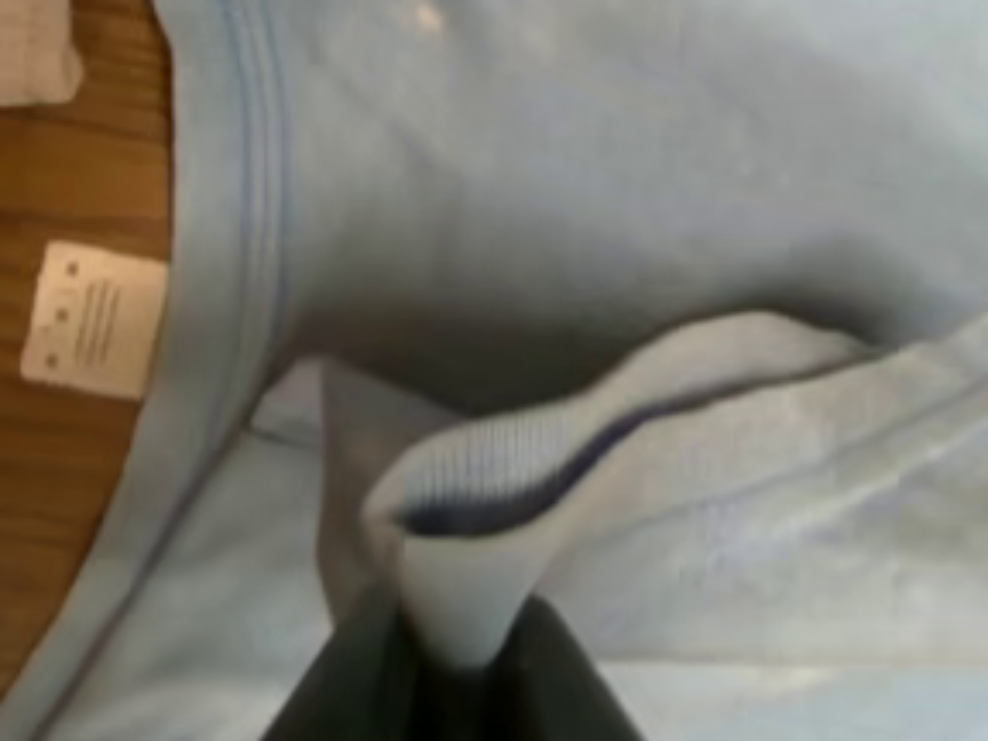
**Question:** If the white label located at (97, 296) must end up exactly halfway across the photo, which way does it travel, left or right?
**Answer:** Right

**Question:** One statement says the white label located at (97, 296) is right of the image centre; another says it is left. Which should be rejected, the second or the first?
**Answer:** The first

